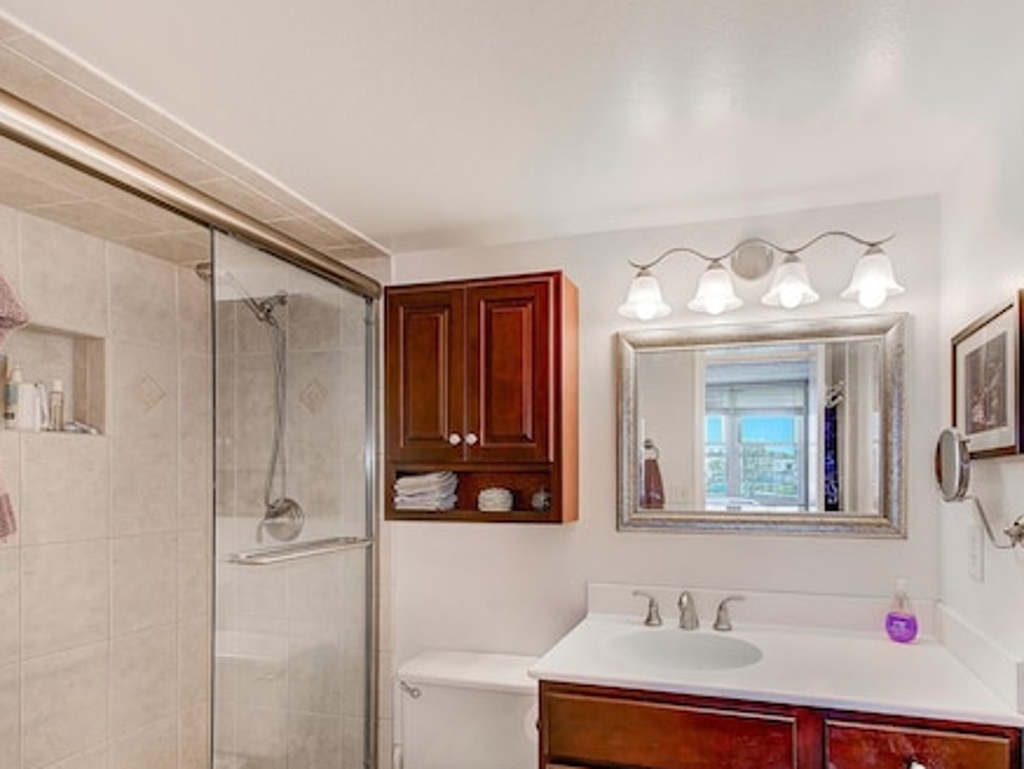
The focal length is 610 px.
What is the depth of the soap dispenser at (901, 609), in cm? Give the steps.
Opposite edges: (901, 581), (901, 644)
Actual span ~ 18.0 cm
Apparent span = 644 - 581 = 63 px
Depth = focal length * actual span / apparent span = 610 * 18.0 / 63 = 174.3 cm
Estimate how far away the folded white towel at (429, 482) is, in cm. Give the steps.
Opposite edges: (393, 485), (457, 479)
Actual span ~ 21.7 cm
Apparent span = sqrt((457 - 393)**2 + (485 - 479)**2) = 64 px
Depth = focal length * actual span / apparent span = 610 * 21.7 / 64 = 206.8 cm
